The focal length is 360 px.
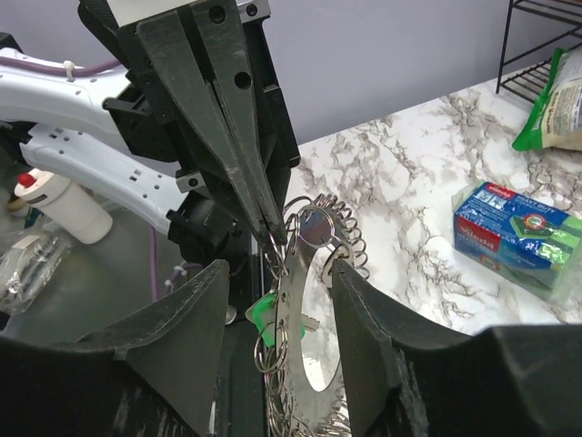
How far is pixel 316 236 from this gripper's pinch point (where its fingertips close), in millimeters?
29

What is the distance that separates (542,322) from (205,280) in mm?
394

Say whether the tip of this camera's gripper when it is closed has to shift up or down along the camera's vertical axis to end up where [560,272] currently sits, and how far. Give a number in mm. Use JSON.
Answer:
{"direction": "down", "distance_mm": 30}

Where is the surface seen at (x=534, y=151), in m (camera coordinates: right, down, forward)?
(0.349, -0.100, 0.512)

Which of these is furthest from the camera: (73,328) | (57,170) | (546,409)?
(73,328)

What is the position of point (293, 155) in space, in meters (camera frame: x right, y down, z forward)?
(0.000, -0.040, 0.222)

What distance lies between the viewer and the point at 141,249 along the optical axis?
0.665 metres

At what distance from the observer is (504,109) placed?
0.586 m

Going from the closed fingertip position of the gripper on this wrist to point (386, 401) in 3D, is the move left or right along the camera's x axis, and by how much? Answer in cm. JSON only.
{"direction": "right", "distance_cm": 2.2}

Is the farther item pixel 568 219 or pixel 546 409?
pixel 568 219

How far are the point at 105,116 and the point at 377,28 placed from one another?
47.5 cm

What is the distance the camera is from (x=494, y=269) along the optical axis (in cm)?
41.6

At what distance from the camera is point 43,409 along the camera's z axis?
4.4 centimetres

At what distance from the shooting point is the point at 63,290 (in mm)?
663

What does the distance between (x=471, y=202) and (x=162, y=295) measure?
46.8 cm

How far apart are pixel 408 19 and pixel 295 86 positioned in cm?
22.0

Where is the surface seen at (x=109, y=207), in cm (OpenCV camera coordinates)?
(-40.5, -2.9, 78.2)

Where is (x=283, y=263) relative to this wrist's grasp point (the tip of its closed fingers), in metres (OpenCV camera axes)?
(0.002, -0.001, 0.006)

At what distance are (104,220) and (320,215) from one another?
0.684m

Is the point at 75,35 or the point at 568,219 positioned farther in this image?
the point at 75,35

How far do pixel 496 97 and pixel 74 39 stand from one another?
0.701m

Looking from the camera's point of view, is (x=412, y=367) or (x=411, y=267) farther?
(x=411, y=267)

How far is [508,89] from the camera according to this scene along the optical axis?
23.02 inches

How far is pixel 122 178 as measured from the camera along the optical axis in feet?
1.442

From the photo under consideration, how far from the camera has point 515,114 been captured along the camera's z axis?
0.571m

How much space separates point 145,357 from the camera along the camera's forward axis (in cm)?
6.4

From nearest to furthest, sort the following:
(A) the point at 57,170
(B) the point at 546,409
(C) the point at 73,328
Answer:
(B) the point at 546,409
(A) the point at 57,170
(C) the point at 73,328
